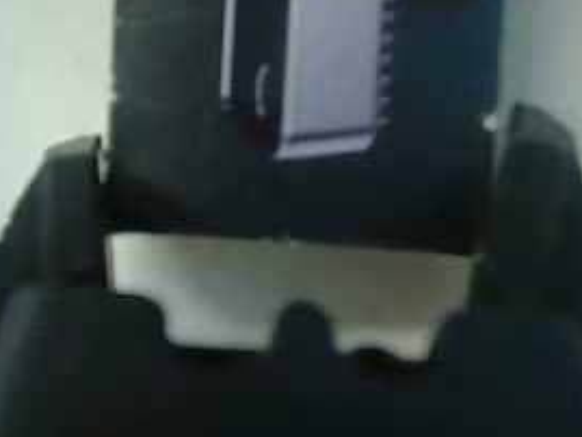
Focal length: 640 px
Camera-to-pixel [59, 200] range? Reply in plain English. I'd estimate 8.4cm.
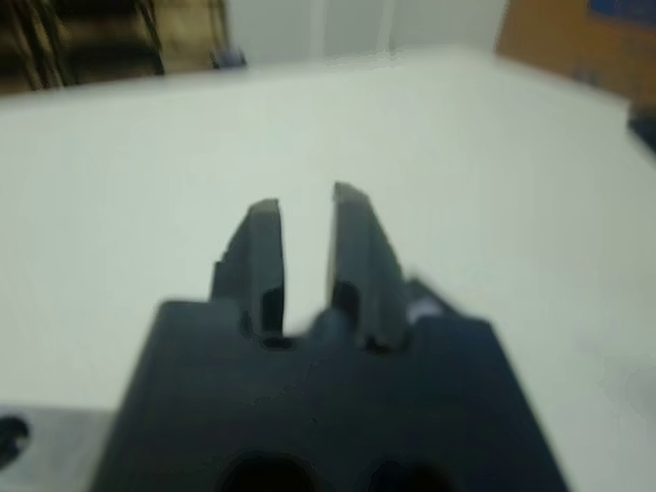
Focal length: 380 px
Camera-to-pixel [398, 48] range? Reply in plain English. I'd estimate 271.1cm.
